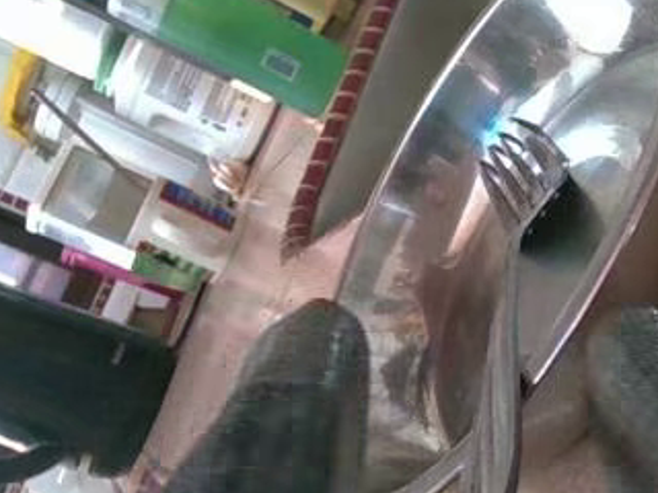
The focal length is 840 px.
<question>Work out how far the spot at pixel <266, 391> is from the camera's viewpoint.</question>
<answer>Around 79 millimeters</answer>
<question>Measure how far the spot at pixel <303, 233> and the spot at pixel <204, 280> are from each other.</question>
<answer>Around 322 millimeters</answer>
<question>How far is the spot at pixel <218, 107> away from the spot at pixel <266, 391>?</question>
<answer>Around 885 millimeters</answer>
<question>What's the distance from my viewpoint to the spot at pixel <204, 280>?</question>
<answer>Around 857 millimeters</answer>
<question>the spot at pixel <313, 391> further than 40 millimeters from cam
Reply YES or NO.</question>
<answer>YES</answer>
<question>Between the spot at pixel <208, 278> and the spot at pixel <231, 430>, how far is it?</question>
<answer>Around 744 millimeters</answer>
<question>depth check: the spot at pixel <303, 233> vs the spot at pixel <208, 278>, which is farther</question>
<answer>The spot at pixel <208, 278></answer>
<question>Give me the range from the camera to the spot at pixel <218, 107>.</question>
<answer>Around 942 millimeters</answer>
